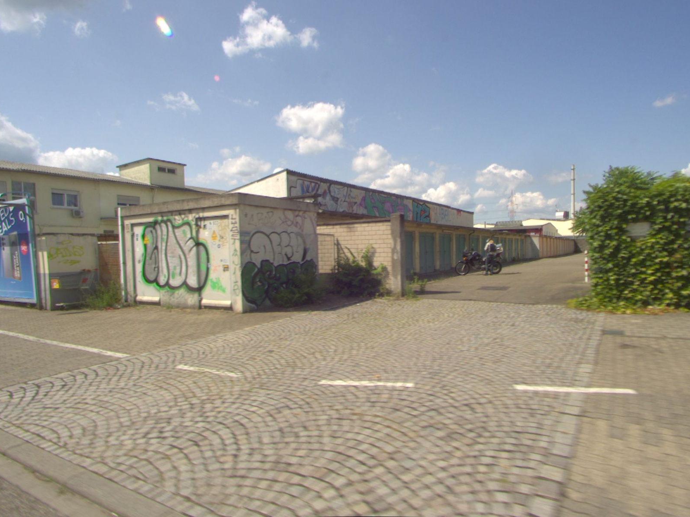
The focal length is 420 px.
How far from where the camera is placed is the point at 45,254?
39.9 ft

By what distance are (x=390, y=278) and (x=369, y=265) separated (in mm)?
772

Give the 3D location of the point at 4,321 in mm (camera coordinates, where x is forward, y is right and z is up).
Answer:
(9976, -7731, -1378)

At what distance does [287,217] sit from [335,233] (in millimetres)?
2406

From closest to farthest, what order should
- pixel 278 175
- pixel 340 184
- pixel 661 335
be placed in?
pixel 661 335
pixel 278 175
pixel 340 184

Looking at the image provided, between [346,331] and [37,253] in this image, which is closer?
[346,331]

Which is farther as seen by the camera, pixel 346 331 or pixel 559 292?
pixel 559 292

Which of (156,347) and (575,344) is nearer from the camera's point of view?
(575,344)

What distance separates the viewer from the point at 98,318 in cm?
990

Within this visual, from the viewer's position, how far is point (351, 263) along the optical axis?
12.9 meters

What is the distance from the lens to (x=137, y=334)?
26.1 ft

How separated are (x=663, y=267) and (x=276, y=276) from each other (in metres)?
8.64

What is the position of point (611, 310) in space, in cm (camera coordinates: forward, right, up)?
(858, 556, -105)

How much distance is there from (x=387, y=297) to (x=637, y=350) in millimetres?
6721

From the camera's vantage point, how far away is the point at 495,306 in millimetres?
9913

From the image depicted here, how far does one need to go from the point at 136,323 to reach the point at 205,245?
93.9 inches

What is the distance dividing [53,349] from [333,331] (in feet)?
15.0

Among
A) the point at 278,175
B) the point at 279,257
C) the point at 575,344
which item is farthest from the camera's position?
the point at 278,175

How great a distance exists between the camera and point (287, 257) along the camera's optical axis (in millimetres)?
11198

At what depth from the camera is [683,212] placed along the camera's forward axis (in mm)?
8249

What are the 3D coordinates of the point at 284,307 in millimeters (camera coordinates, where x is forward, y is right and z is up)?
(10461, -1481, -1171)

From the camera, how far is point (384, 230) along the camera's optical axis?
12304mm

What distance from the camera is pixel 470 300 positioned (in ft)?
36.0
